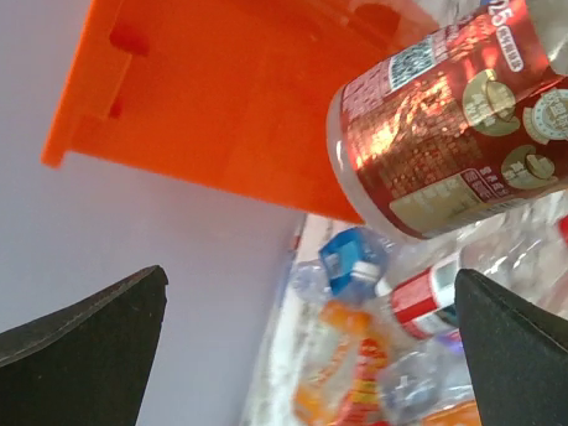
Question: depth from camera for pixel (x=16, y=104)
[cm] Number only.
Answer: 64.6

Question: Pixel (x=556, y=10) is it farther from camera than pixel (x=181, y=239)? Yes or no?
Answer: No

Question: Would you say pixel (x=378, y=279) lies more than 120 cm from where the camera is? Yes or no?
Answer: No

Question: Am I right that pixel (x=165, y=238) is closer to the camera than pixel (x=478, y=274), or not? Yes or no?
Answer: No

Question: Can you tell how far pixel (x=3, y=278) is from the camera? [cm] Number only.
Answer: 65.1

Question: what is distance between pixel (x=556, y=10) and pixel (x=378, y=279)
[cm] Number only.
Answer: 46.7

Question: I want to know how far pixel (x=16, y=104) is from pixel (x=3, y=278). [cm] Number only.
Answer: 22.1

Question: What's the length of the vector from pixel (x=478, y=274) to pixel (x=165, y=238)? [cm] Number only.
Answer: 64.5

